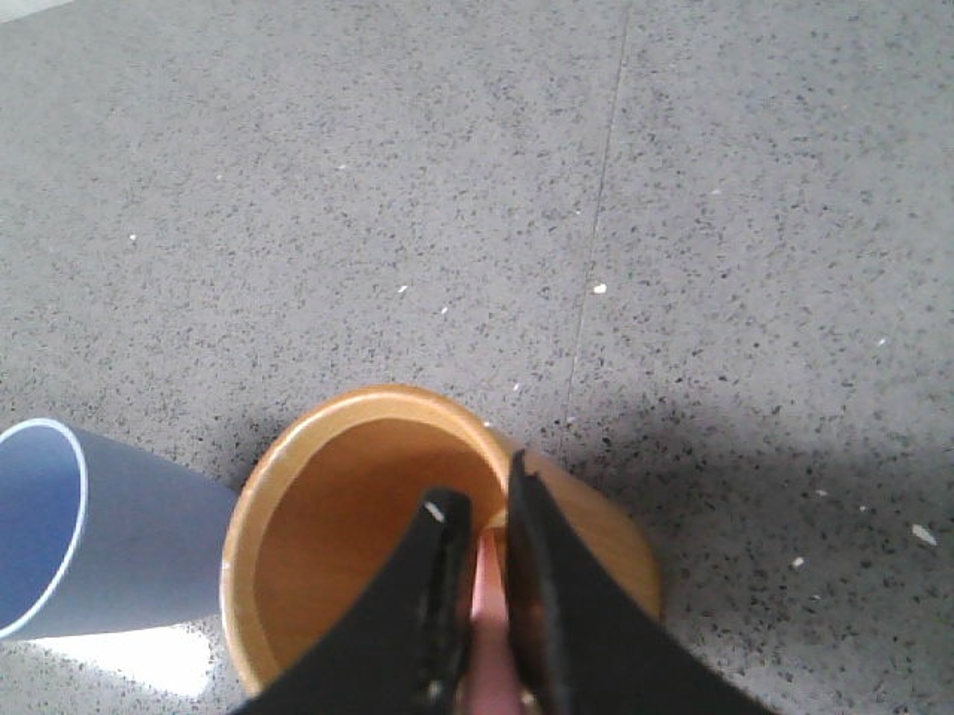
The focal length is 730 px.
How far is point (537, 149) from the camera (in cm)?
36.0
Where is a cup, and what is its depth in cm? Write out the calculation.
Position in the image: (111, 529)
Edges: (117, 443), (117, 630)
Apparent size = 630 - 443 = 187 px
Physical size ~ 6.9 cm
Depth = focal length * physical size / apparent size = 730 * 6.9 / 187 = 26.9 cm
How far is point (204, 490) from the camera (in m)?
0.312
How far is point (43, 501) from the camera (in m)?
0.304
